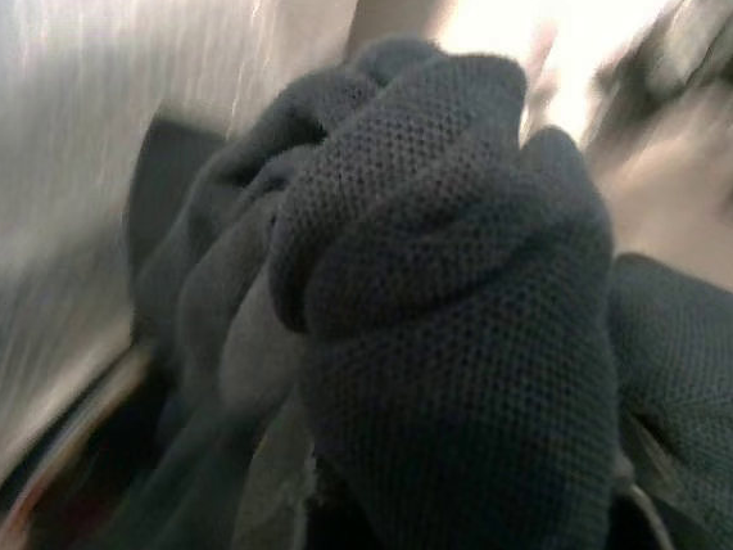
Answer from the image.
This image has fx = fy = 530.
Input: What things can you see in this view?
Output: I can see bunched-up dark grey textured fabric, parts of what may be a gripper at the bottom edge, and a blurred, pale background.
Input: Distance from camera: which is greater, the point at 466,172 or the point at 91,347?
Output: the point at 91,347
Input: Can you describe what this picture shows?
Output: It is a close-up of crumpled dark grey fabric with a dotted, knit-like texture, set against a bright, motion-blurred background.
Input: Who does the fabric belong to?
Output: I can't tell from the photo who owns the fabric.
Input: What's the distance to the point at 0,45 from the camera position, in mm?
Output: 143 mm
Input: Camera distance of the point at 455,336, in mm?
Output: 53 mm
